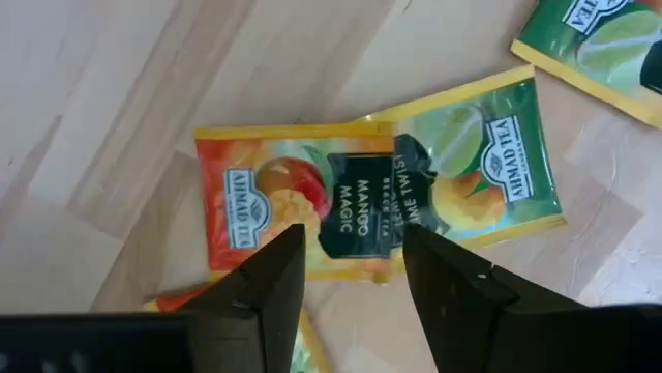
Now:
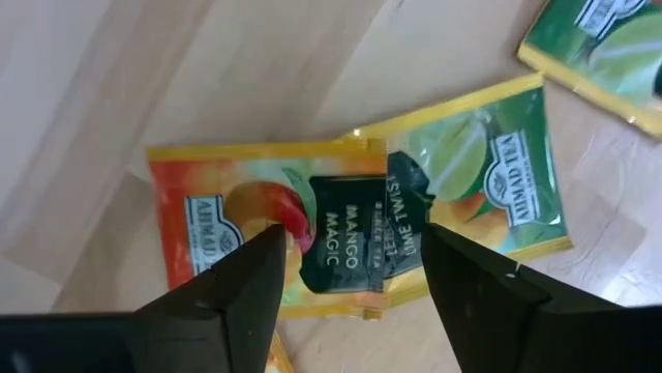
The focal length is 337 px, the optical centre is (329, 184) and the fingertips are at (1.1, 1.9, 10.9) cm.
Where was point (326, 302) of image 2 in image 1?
[341, 266]
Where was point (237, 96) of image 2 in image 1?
[269, 85]
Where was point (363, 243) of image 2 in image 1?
[373, 213]
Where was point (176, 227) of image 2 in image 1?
[216, 196]
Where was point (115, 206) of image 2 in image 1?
[167, 177]
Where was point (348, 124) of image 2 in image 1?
[362, 109]
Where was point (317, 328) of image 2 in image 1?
[332, 290]
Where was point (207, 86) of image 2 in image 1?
[246, 76]
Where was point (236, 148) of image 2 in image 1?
[267, 129]
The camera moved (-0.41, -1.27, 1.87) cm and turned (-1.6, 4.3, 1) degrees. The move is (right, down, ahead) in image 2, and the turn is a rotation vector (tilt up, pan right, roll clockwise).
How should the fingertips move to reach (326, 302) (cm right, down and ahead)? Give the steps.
Same point in image 1: (341, 266)
Lens distortion: small
With the camera's turn undone = (341, 266) rotated by (1.6, -4.3, -1) degrees = (317, 256)
Parallax in y = 256 − 302 = -46 px
Pixels from centre = 256 − 184 = 72 px
Depth = (focal length × move down − pixels from centre × move ahead) / parallax = (337 × (-1.27) − 72 × 1.87) / (-46) = (-427.99 − 134.64) / (-46) = -562.63 / (-46) = 12.2 cm
Right of the camera = (x − centre x) × depth / focal length = (326 − 329) × 12.2 / 337 = -0.1 cm
Down from the camera = (y − centre y) × depth / focal length = (302 − 184) × 12.2 / 337 = 4.3 cm
Offset = (right, down, depth) − fingertips = (-0.1, 4.3, 12.2) − (1.1, 1.9, 10.9) = (-1.2, 2.4, 1.3) cm
Between the fingers? no
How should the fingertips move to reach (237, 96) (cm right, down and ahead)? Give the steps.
Same point in image 1: (269, 85)
Lens distortion: small
With the camera's turn undone = (269, 85) rotated by (1.6, -4.3, -1) degrees = (240, 74)
Parallax in y = 74 − 96 = -22 px
Pixels from centre = 74 − 184 = -110 px
Depth = (focal length × move down − pixels from centre × move ahead) / parallax = (337 × (-1.27) − (-110) × 1.87) / (-22) = (-427.99 − (-205.7)) / (-22) = -222.29 / (-22) = 10.1 cm
Right of the camera = (x − centre x) × depth / focal length = (237 − 329) × 10.1 / 337 = -2.8 cm
Down from the camera = (y − centre y) × depth / focal length = (96 − 184) × 10.1 / 337 = -2.6 cm
Offset = (right, down, depth) − fingertips = (-2.8, -2.6, 10.1) − (1.1, 1.9, 10.9) = (-3.9, -4.5, -0.8) cm
Between the fingers? no
